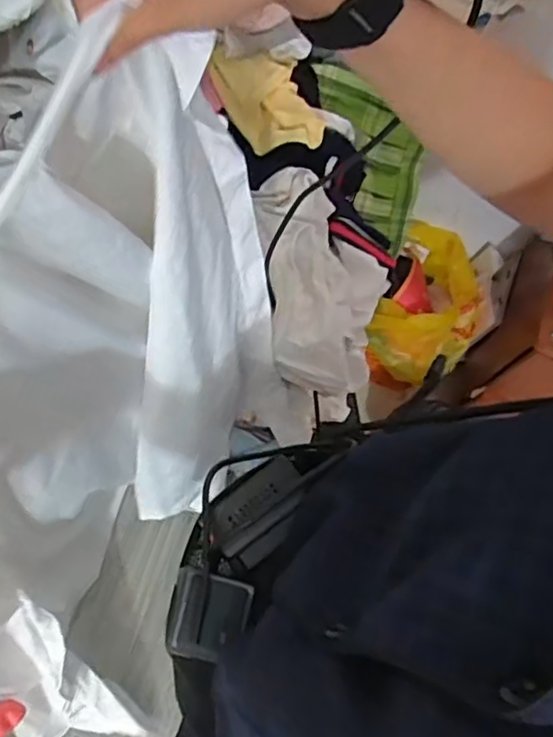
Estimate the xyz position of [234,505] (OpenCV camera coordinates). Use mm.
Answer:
(-33, 96, 452)

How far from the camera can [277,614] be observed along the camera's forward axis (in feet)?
1.199

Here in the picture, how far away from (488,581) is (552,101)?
0.279 metres

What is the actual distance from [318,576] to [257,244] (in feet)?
0.975

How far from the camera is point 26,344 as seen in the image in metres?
0.374

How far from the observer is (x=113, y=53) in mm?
312

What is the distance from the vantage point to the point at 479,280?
1.822m

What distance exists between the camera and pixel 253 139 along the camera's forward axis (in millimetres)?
770

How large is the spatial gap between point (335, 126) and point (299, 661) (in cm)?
70.0

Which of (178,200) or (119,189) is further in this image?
(119,189)

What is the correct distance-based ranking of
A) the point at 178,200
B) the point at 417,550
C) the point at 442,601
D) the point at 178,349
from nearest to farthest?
the point at 442,601, the point at 417,550, the point at 178,200, the point at 178,349

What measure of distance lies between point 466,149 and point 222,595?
32.1 cm

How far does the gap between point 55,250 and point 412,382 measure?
1531 mm

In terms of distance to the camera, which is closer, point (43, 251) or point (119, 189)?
point (43, 251)

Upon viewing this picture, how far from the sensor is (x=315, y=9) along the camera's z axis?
1.028ft

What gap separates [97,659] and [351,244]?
586 mm

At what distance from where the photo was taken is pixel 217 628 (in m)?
0.409

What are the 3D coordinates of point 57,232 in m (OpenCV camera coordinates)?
(-0.123, -0.076, 0.330)

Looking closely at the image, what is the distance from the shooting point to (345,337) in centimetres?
70.4

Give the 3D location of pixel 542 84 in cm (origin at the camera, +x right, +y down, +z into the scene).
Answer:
(14.8, -16.5, 38.0)

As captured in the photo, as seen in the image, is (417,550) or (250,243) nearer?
(417,550)

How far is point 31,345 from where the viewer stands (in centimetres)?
37.9

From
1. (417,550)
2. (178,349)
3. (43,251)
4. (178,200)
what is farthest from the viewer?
(178,349)
